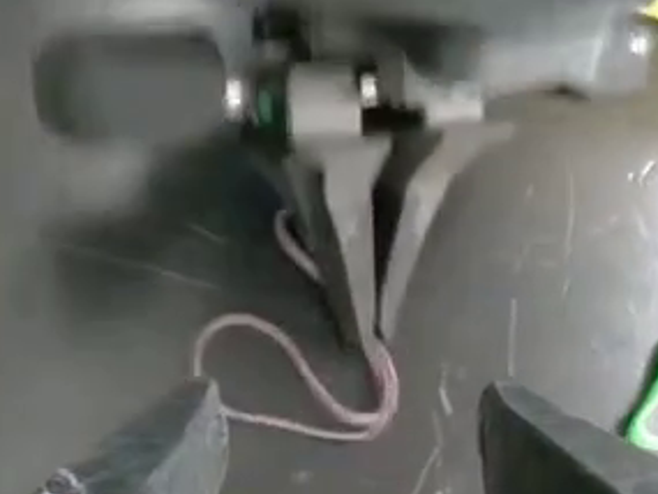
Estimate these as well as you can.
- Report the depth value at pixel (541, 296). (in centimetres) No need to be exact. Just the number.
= 29
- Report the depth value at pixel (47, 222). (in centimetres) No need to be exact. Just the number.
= 24
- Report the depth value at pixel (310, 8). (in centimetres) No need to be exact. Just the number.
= 20
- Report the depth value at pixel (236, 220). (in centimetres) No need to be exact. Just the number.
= 27
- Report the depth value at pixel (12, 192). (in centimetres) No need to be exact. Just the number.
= 24
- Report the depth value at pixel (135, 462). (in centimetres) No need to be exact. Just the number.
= 7
